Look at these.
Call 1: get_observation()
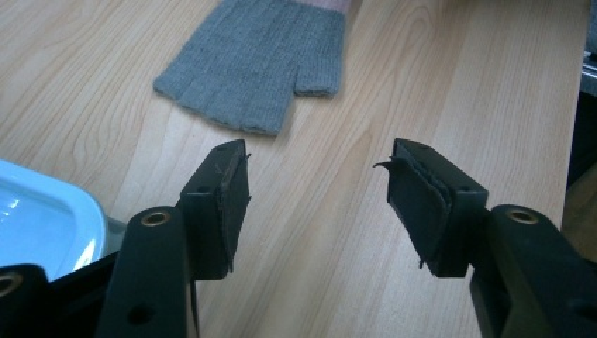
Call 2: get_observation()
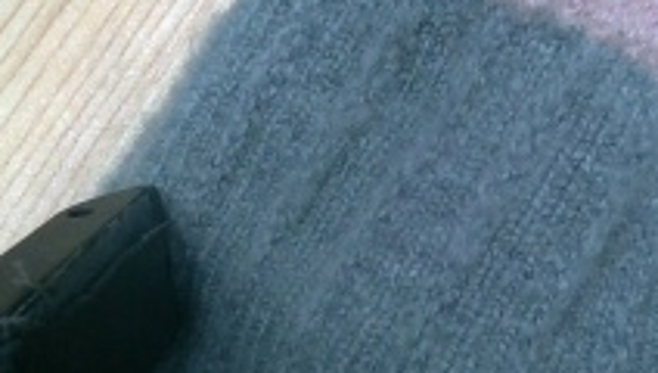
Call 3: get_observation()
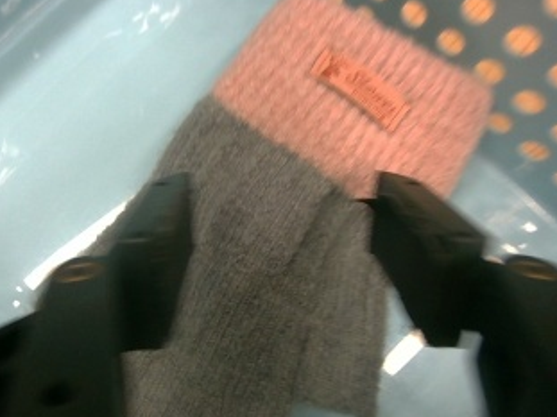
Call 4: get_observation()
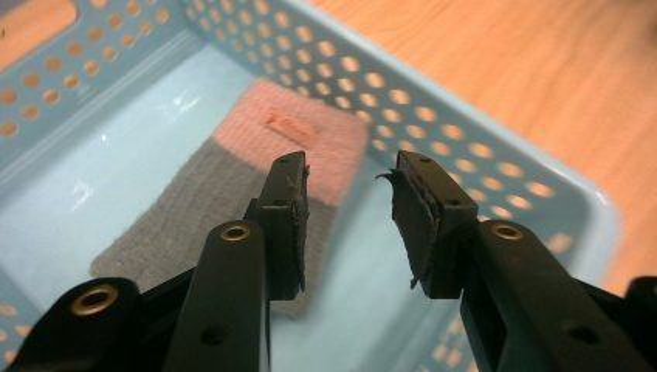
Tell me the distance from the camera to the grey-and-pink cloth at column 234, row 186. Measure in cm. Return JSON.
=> {"estimate_cm": 18.1}
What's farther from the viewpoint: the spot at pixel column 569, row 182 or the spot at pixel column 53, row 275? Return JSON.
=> {"estimate": "spot at pixel column 53, row 275"}
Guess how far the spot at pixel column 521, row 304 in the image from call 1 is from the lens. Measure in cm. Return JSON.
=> {"estimate_cm": 5.5}
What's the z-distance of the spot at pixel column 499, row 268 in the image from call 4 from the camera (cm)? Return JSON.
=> {"estimate_cm": 6.5}
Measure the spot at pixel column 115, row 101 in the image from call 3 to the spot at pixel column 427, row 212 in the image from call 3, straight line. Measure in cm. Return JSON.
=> {"estimate_cm": 13.5}
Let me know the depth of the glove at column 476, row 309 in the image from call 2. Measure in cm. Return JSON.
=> {"estimate_cm": 8.9}
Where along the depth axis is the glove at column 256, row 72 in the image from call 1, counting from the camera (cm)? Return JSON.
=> {"estimate_cm": 20.2}
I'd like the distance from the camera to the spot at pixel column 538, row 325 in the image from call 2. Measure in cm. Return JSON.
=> {"estimate_cm": 8.7}
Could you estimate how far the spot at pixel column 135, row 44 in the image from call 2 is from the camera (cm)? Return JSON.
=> {"estimate_cm": 12.5}
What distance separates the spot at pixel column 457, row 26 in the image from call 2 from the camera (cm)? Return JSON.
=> {"estimate_cm": 10.2}
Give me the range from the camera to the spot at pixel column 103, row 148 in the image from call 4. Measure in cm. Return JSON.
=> {"estimate_cm": 22.2}
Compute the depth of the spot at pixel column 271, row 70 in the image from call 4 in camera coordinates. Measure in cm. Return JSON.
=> {"estimate_cm": 22.2}
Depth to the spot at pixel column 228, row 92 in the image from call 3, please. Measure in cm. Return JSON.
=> {"estimate_cm": 12.9}
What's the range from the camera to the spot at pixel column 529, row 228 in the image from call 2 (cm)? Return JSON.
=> {"estimate_cm": 9.1}
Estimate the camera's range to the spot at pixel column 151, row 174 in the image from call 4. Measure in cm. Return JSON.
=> {"estimate_cm": 21.7}
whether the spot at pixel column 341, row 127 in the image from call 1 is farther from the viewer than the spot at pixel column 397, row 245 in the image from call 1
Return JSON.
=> {"estimate": true}
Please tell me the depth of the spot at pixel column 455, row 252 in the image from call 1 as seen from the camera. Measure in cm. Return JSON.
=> {"estimate_cm": 7.9}
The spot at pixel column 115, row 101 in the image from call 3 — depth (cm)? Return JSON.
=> {"estimate_cm": 16.2}
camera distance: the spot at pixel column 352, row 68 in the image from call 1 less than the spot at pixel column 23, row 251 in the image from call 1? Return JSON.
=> {"estimate": false}
